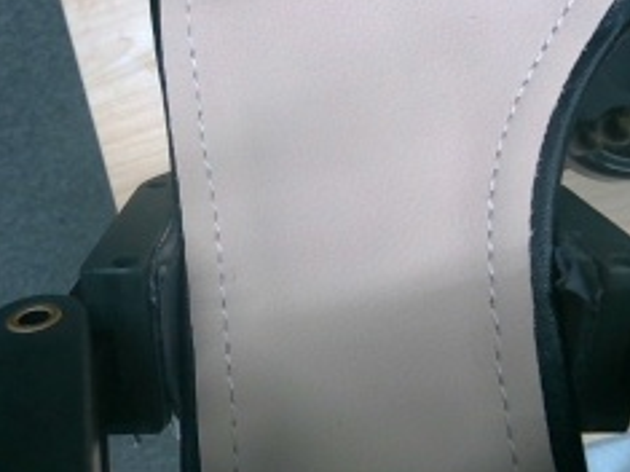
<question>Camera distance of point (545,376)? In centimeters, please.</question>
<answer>Roughly 8.2 cm</answer>
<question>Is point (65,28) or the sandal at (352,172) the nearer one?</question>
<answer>The sandal at (352,172)</answer>
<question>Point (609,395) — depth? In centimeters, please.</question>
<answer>Roughly 8.1 cm</answer>
